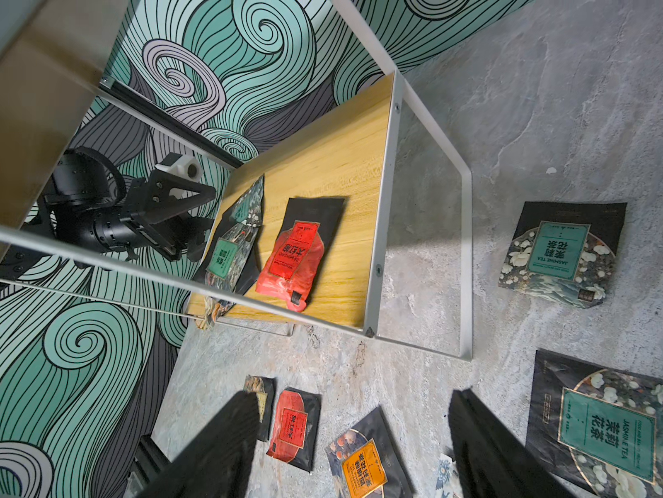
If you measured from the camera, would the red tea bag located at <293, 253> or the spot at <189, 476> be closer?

The spot at <189, 476>, I think.

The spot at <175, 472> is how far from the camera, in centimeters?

Its depth is about 6.5 cm.

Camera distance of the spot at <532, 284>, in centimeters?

Depth: 24.1 cm.

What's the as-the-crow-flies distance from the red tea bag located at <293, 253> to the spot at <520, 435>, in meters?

approx 0.231 m

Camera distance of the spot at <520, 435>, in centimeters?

Roughly 22.0 cm.

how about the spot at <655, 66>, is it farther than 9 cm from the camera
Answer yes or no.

Yes

